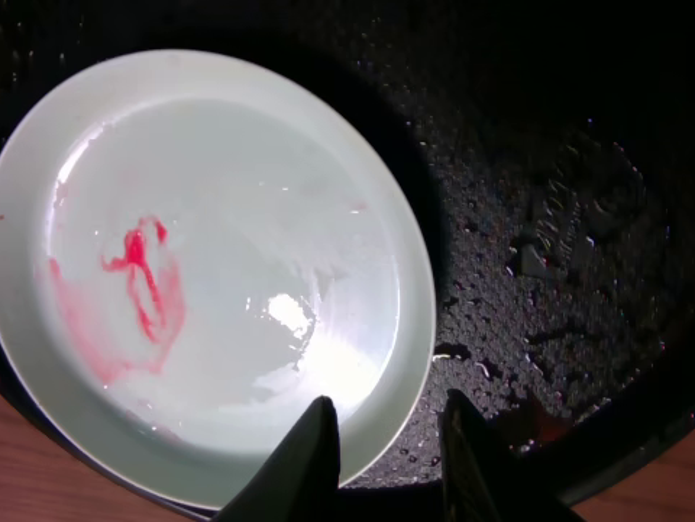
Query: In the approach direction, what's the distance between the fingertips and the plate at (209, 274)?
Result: That'd be 10.4 cm.
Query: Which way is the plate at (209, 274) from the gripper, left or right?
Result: Left.
